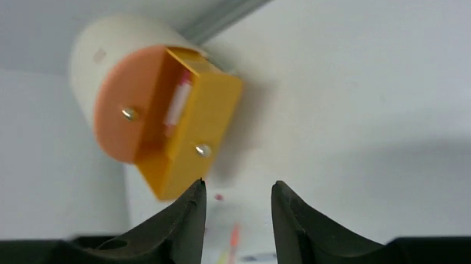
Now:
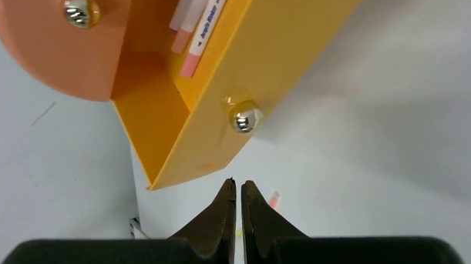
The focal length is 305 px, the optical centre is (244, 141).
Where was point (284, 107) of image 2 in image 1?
[232, 162]
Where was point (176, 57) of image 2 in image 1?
[167, 140]
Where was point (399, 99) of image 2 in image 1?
[280, 140]
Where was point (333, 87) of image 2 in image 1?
[252, 143]
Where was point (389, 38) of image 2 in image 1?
[269, 114]
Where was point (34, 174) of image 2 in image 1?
out of view
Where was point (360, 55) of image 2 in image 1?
[260, 125]
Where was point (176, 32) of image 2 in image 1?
[166, 126]
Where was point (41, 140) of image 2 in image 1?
[59, 233]
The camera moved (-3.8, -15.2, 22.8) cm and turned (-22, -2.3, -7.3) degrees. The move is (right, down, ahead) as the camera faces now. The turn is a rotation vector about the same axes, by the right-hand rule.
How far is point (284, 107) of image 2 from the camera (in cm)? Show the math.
Same point in image 1: (232, 162)
Lens distortion: small
Corrected for the turn = (232, 162) rotated by (22, 2.3, 7.3) degrees = (249, 41)
Parallax in y = 41 - 107 = -66 px
Pixels from centre = 41 - 141 = -100 px
Depth = (focal length * move down - pixels from centre * move ahead) / parallax = (305 * (-15.2) - (-100) * 22.8) / (-66) = (-4636 - (-2280)) / (-66) = -2356 / (-66) = 35.7 cm
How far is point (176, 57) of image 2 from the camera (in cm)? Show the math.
Same point in image 1: (167, 140)
Lens distortion: small
Corrected for the turn = (167, 140) rotated by (22, 2.3, 7.3) degrees = (183, 7)
Parallax in y = 7 - 57 = -50 px
Pixels from centre = 7 - 141 = -134 px
Depth = (focal length * move down - pixels from centre * move ahead) / parallax = (305 * (-15.2) - (-134) * 22.8) / (-50) = (-4636 - (-3055.2)) / (-50) = -1580.8 / (-50) = 31.6 cm
